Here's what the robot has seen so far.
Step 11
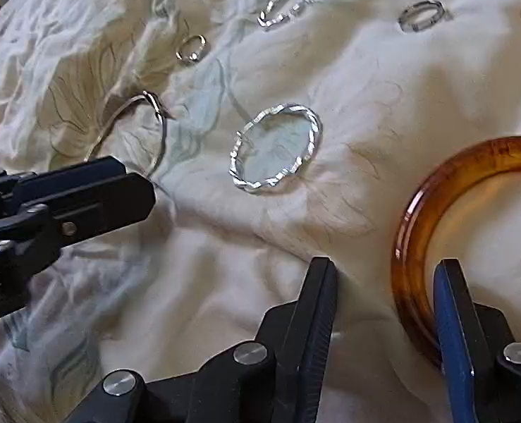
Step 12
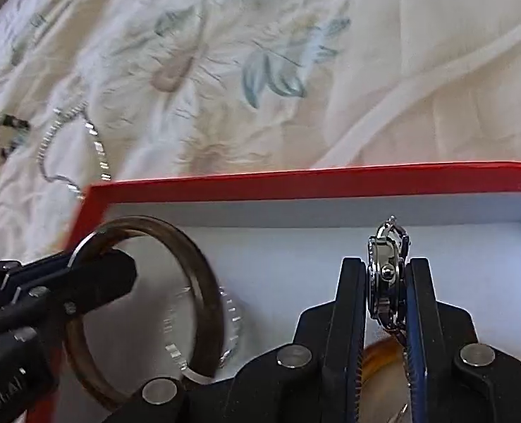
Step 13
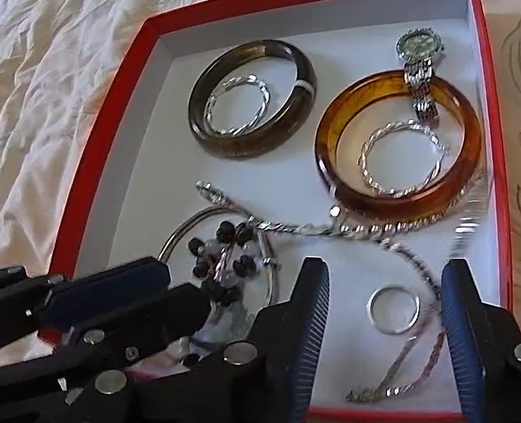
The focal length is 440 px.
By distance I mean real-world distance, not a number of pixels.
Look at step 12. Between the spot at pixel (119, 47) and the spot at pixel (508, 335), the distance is 37 cm.
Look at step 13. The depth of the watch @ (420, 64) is 19 cm.
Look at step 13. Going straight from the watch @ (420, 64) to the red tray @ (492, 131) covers 7 cm.
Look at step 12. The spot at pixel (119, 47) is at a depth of 37 cm.
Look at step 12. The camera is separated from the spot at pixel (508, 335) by 13 cm.
